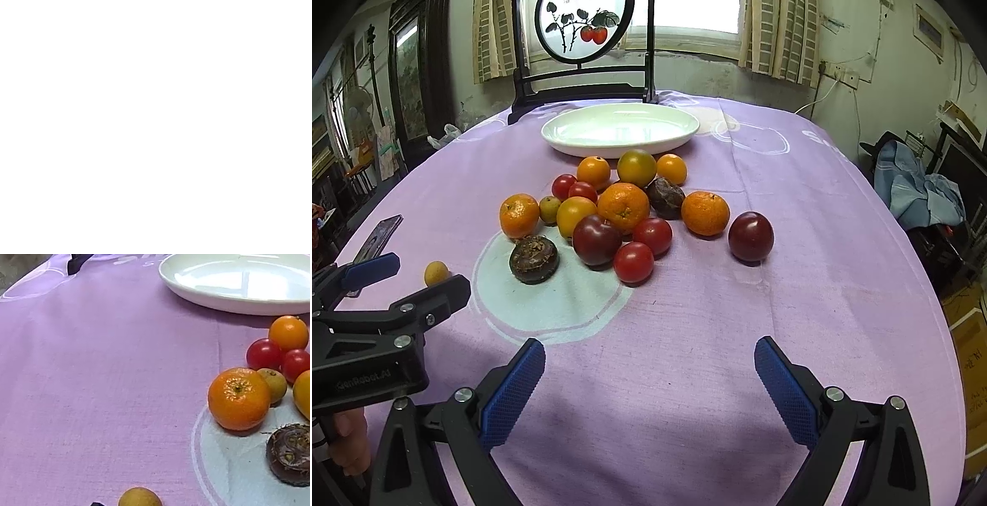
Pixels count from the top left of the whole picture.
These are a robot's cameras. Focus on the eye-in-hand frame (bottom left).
How far is the empty white plate near <252, 278> away from the spot at pixel <5, 446>?
37.3 cm

Between the spot at pixel <5, 446> and the empty white plate near <252, 278>, how much farther out is the latter?
17.2 cm

I need the actual distance from the spot at pixel <73, 477> to the spot at pixel <82, 345>, not the on-screen one.
16.3 cm

What's the distance between the spot at pixel <61, 274> and the spot at pixel <306, 315>?
46.1 cm

